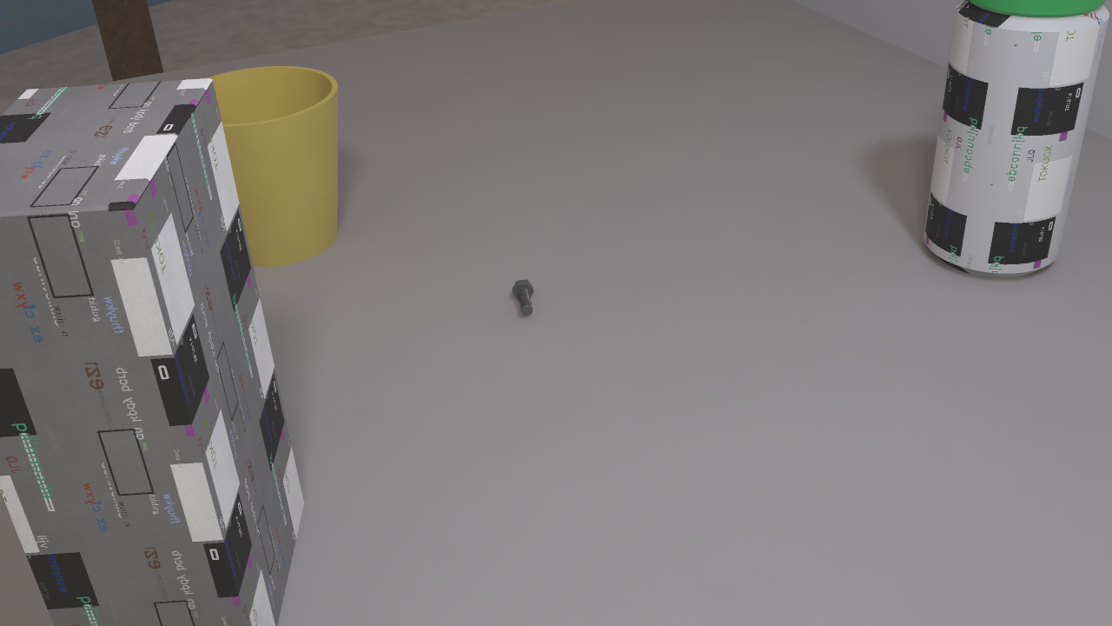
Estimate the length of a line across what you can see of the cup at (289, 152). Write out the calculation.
True span ≈ 11.2 cm
Opposite edges: (269, 66), (314, 256)
Span in the image = sqrt((314 - 269)^2 + (256 - 66)^2) = 195 px
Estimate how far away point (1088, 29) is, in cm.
50.2
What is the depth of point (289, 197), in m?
0.59
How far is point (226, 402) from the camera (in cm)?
34.7
